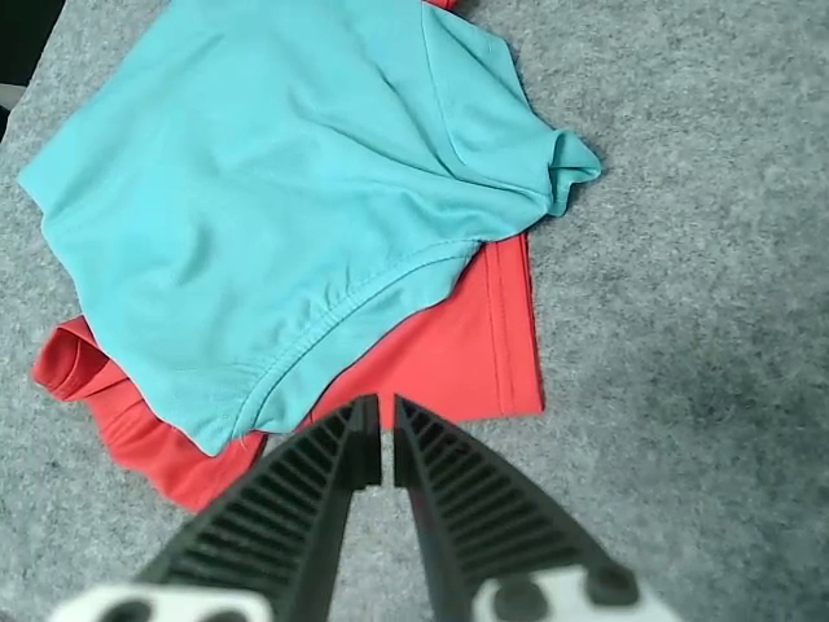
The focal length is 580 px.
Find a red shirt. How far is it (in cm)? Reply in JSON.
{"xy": [447, 358], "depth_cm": 26.3}
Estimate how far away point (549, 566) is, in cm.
8.0
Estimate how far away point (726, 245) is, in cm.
24.3
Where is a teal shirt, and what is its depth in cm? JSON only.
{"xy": [284, 222], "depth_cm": 29.0}
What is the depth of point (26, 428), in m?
0.332
